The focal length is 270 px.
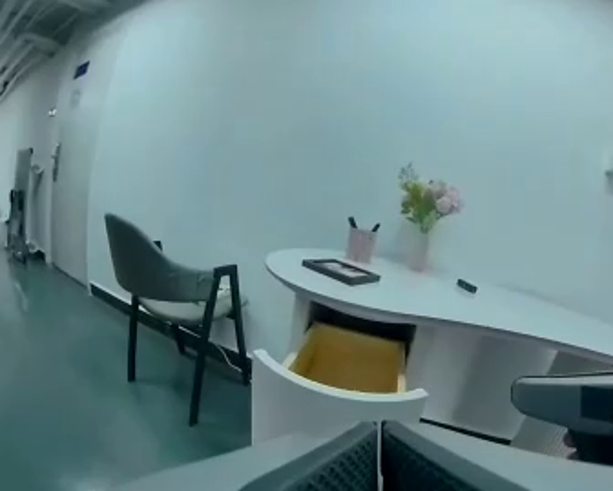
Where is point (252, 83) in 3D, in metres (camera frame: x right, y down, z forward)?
(-0.291, -0.808, 1.343)

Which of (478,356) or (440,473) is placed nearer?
(440,473)

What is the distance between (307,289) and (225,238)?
3.328 ft

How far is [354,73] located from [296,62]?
30.3 cm

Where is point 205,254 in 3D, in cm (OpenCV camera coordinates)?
(-54.3, 4.1, 150.3)

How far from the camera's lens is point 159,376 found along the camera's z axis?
133.1cm

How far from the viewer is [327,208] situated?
1.19 m

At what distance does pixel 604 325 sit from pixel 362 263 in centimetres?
90.4

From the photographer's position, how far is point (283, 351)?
1.32 m

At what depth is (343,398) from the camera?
0.31 meters

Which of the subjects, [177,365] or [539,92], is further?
[177,365]

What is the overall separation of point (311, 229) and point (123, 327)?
152.3cm

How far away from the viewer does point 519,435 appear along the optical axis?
0.60 m

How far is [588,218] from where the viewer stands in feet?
2.38

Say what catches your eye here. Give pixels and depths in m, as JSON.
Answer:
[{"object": "drawer", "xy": [345, 364], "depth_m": 0.653}]

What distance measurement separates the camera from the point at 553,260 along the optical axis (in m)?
0.79

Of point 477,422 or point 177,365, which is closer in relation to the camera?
point 477,422

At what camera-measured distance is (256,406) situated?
0.39 m
